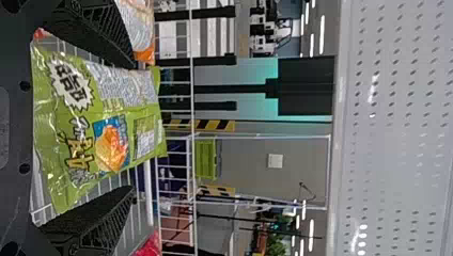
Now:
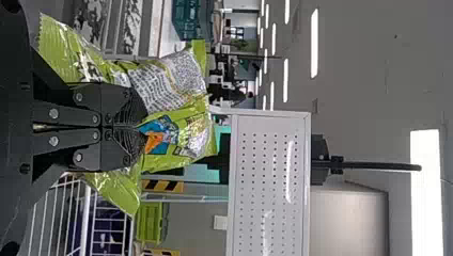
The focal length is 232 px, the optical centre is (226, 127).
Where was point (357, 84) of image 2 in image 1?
out of view
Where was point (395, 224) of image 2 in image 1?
out of view
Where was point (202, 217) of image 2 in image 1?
[255, 155]
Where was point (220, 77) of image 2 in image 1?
[262, 16]
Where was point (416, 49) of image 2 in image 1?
out of view
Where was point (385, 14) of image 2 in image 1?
out of view
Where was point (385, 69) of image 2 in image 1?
out of view
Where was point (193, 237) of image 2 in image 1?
[247, 175]
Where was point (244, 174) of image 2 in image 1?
[363, 48]
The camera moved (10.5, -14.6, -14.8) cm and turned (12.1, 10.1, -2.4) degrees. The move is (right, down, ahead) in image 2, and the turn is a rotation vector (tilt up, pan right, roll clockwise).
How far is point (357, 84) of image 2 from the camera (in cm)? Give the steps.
In image 1: out of view, so can't triangulate
Estimated depth ≈ 276.3 cm
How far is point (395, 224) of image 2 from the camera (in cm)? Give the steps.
In image 1: out of view, so can't triangulate
Estimated depth ≈ 200.8 cm
